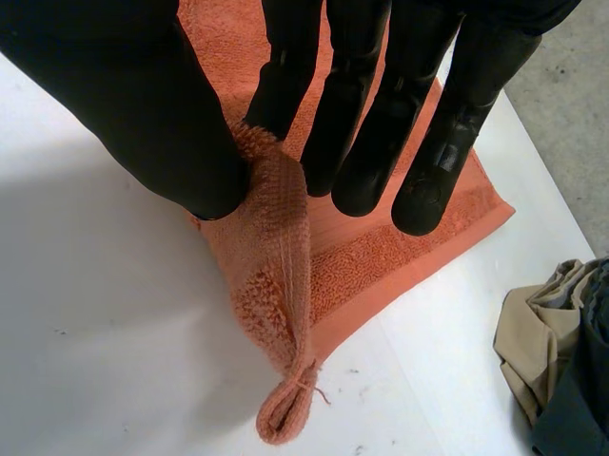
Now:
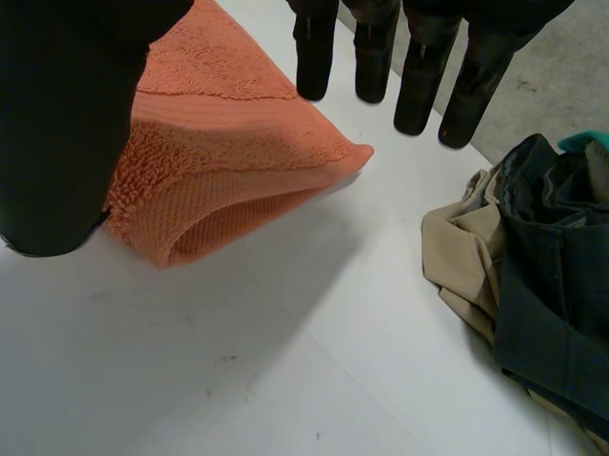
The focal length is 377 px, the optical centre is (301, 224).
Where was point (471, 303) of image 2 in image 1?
[526, 384]
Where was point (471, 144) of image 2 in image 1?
[577, 223]
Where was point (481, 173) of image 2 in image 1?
[575, 263]
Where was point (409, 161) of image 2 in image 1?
[511, 233]
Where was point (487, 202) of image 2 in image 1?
[572, 305]
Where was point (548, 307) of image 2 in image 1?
[595, 417]
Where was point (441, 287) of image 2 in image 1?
[504, 361]
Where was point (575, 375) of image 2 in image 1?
out of view
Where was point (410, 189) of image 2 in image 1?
[504, 262]
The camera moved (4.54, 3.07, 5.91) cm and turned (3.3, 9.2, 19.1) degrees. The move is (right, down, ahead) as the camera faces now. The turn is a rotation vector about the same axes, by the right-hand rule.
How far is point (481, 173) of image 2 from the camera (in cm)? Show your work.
Match in image 1: (575, 263)
Lens distortion: small
With the camera's turn undone = (575, 263) rotated by (-3.3, -9.2, -19.1) degrees = (494, 206)
Shift in y = 206 - 173 = 33 px
Pixels from centre = 206 - 224 = -18 px
Depth = (focal length · move down - pixels from centre · move ahead) / shift = (377 · 3.07 - (-18) · 5.91) / 33 = (1157.39 - (-106.38)) / 33 = 1263.77 / 33 = 38.3 cm
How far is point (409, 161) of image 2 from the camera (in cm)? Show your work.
Match in image 1: (511, 233)
Lens distortion: small
With the camera's turn undone = (511, 233) rotated by (-3.3, -9.2, -19.1) degrees = (434, 198)
Shift in y = 198 - 161 = 37 px
Pixels from centre = 198 - 224 = -26 px
Depth = (focal length · move down - pixels from centre · move ahead) / shift = (377 · 3.07 - (-26) · 5.91) / 37 = (1157.39 - (-153.66)) / 37 = 1311.05 / 37 = 35.4 cm
